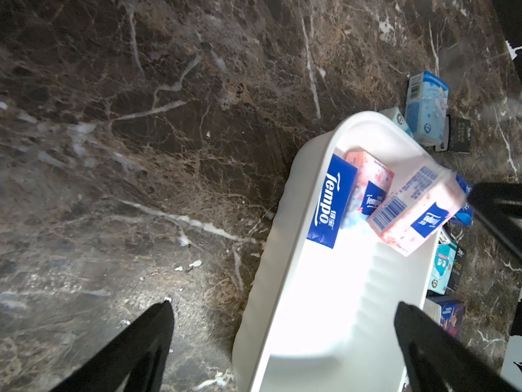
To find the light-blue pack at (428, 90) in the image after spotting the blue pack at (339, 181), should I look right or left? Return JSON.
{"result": "right"}

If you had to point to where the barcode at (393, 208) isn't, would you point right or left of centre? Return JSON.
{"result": "left"}

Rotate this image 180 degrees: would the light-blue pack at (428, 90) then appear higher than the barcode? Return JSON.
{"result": "no"}

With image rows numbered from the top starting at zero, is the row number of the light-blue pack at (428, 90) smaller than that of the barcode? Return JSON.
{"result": "yes"}

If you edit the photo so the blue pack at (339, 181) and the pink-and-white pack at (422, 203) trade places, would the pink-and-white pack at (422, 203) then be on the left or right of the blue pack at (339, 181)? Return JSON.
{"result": "left"}

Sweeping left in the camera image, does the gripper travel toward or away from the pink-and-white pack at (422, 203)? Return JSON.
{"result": "away from"}

